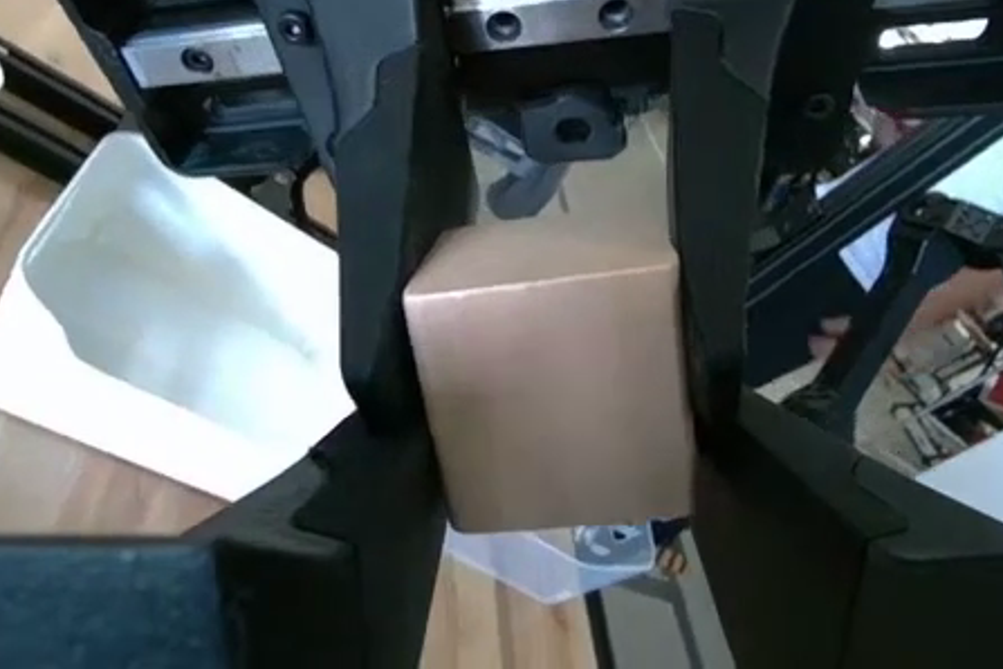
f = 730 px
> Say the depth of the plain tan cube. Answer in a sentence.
The camera is separated from the plain tan cube by 85 millimetres.
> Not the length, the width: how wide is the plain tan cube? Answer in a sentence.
The real-world width of the plain tan cube is close to 31 millimetres.
